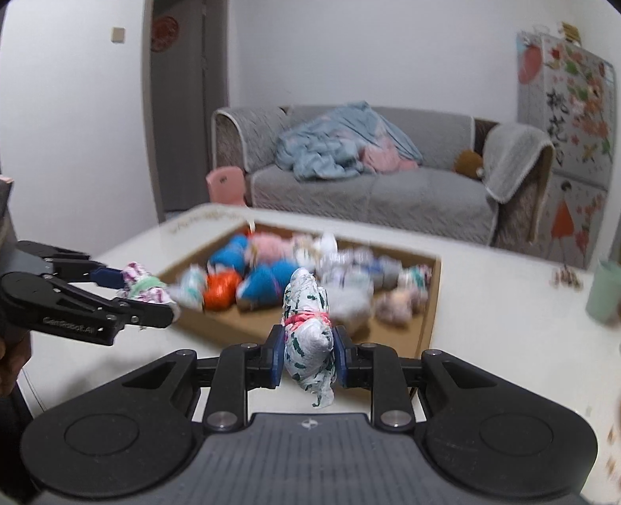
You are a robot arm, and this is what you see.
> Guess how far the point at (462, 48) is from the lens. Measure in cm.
approx. 127.8 cm
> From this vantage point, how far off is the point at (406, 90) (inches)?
approx. 60.3 in
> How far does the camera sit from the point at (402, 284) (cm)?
approx. 35.3 cm
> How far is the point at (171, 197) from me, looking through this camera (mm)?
approx. 2256 mm
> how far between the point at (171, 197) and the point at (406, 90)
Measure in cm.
approx. 197.6 cm
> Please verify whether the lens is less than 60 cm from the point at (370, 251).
yes
